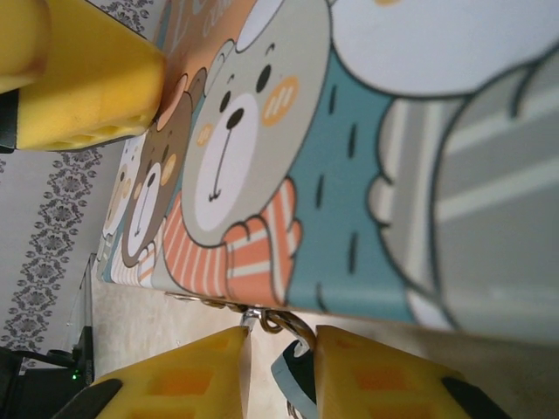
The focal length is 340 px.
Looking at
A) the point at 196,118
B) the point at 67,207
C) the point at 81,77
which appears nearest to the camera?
the point at 196,118

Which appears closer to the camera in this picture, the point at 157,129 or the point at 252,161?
the point at 252,161

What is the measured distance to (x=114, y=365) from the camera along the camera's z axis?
1.126 feet

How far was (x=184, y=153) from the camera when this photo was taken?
77mm

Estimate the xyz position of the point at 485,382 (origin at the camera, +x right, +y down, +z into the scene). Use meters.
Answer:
(0.049, 0.041, 0.082)

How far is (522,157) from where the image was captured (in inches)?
0.97

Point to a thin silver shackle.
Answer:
(290,327)

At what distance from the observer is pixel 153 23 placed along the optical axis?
596mm

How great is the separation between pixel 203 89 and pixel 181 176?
0.85 inches

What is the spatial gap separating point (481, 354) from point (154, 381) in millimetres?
76

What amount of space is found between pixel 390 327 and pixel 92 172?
65.6cm

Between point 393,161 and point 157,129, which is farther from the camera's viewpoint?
point 157,129

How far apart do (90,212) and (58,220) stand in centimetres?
5.5

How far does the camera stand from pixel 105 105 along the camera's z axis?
0.103 metres

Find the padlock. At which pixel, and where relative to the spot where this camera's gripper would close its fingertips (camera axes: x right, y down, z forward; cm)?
[292, 379], offset (0.3, 1.0, -0.1)

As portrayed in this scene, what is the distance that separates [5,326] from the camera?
2.122 ft

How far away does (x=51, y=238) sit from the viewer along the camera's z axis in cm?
63.4

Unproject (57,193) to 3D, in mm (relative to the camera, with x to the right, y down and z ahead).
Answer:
(-402, -36, 615)

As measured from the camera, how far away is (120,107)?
0.101 meters
